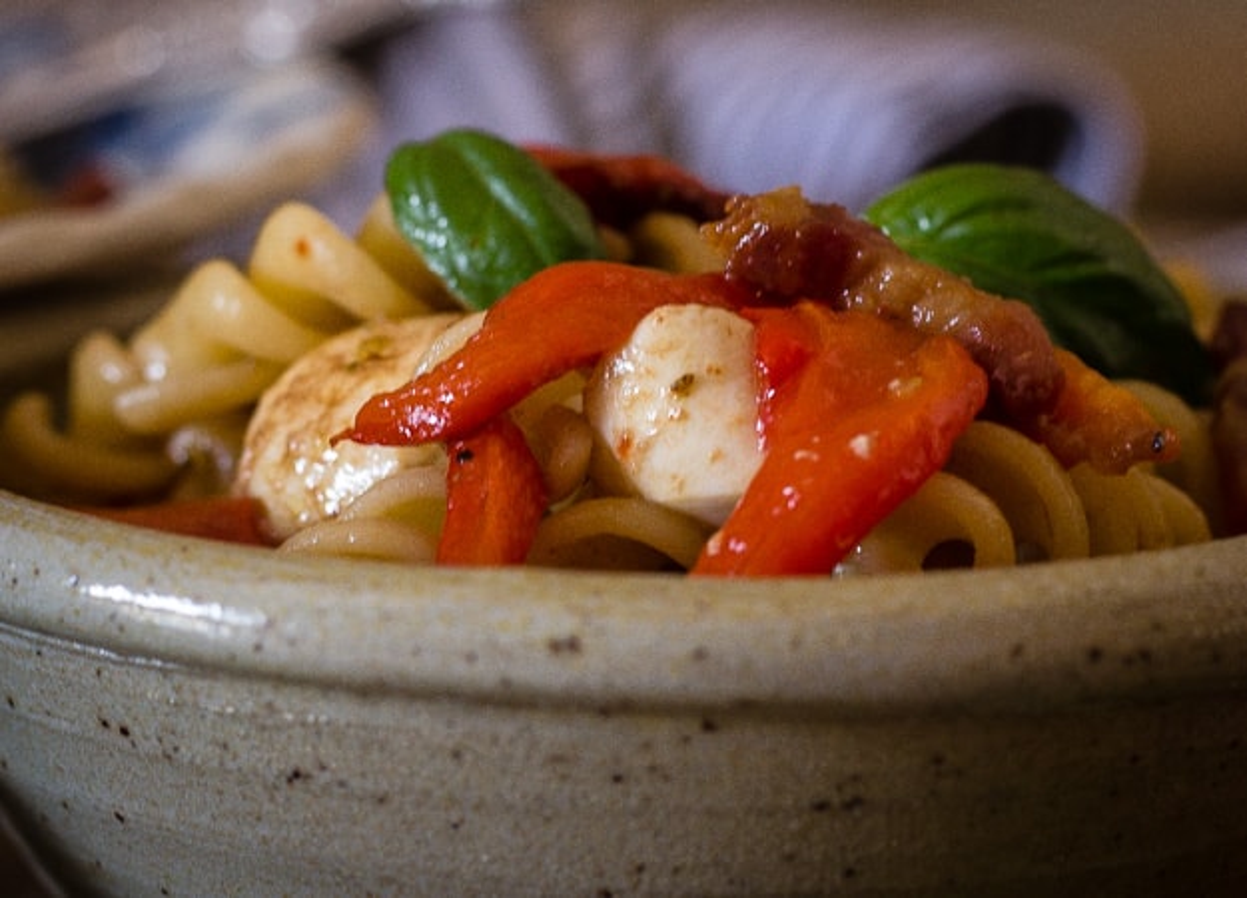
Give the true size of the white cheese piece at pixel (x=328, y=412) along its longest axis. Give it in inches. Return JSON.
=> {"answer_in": 1.2}
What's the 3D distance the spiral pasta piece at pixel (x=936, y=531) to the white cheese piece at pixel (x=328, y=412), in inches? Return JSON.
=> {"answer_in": 3.1}
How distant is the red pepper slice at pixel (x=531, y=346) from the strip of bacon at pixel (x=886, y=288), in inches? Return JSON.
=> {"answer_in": 1.7}
